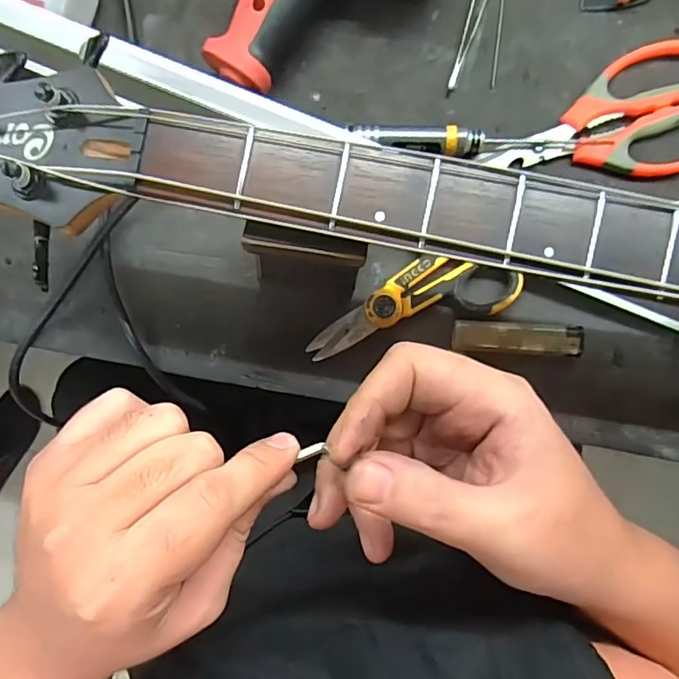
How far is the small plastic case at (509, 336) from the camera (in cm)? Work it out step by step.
Edge pixels: (452, 337), (583, 342)
Physical size: about 8.4 cm
Size in pixels = sqrt((583 - 452)^2 + (342 - 337)^2) = 131 px
Focal length: about 520 px
Distance = focal length * physical size / size in pixels = 520 * 8.4 / 131 = 33.3 cm
